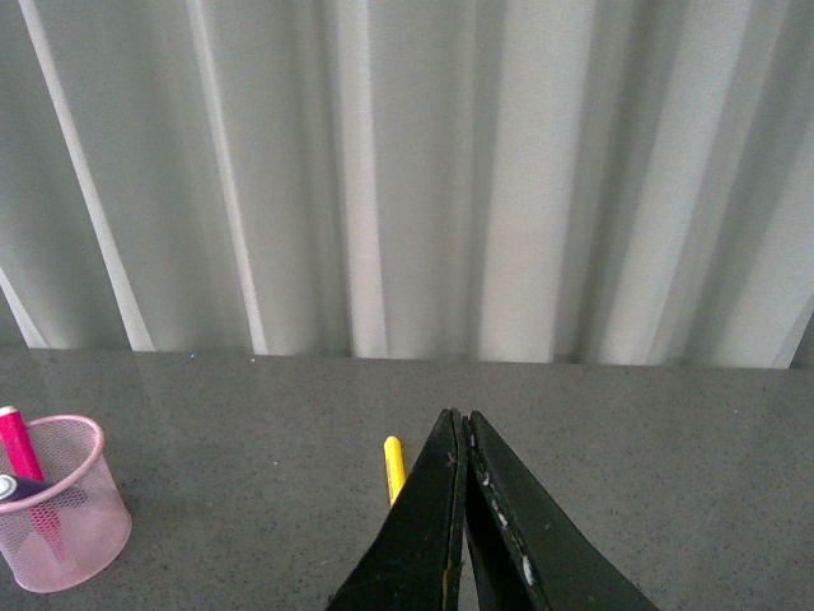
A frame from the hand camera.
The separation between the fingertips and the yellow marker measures 0.383 metres.
